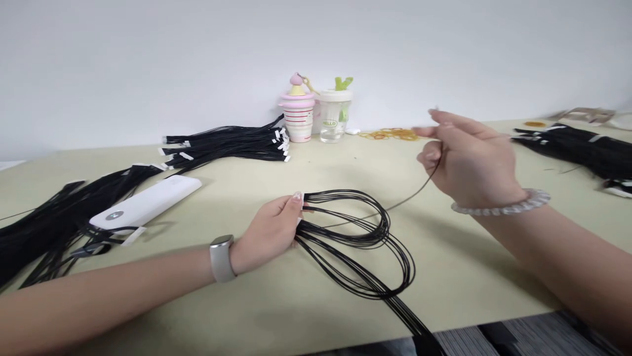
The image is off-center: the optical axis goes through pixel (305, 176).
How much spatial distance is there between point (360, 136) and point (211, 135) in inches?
19.19

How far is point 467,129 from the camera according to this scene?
0.171 m

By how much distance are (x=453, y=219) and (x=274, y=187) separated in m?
0.309

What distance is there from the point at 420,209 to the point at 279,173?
0.928ft

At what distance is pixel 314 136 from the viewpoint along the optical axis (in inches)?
21.84

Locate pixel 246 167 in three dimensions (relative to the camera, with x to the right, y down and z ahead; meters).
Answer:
(-0.144, -0.028, 0.395)

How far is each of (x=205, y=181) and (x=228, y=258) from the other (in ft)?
0.833

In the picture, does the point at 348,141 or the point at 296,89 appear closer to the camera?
the point at 296,89

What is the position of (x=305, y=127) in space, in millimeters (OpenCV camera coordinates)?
(1, -194, 484)

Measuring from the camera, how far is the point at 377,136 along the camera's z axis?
0.555 m

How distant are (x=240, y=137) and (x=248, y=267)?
0.452 meters

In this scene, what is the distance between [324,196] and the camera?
22.6 centimetres

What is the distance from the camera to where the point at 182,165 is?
41.0 cm

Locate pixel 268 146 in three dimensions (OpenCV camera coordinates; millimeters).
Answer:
(-103, -115, 459)

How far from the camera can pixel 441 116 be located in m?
0.184

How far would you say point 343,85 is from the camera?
416mm

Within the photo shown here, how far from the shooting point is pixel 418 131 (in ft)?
0.627

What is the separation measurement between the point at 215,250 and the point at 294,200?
106mm

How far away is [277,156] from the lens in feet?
1.430
